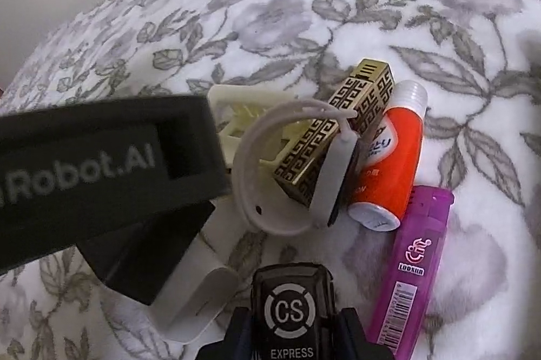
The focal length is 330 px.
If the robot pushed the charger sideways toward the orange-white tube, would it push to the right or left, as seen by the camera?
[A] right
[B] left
[A] right
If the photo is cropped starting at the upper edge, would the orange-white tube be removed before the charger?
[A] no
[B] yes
[B] yes
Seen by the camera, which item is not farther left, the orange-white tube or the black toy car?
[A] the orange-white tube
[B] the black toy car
[A] the orange-white tube
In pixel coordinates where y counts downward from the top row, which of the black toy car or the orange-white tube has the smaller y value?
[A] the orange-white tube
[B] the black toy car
[A] the orange-white tube
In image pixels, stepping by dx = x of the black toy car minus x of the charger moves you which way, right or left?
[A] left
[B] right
[B] right
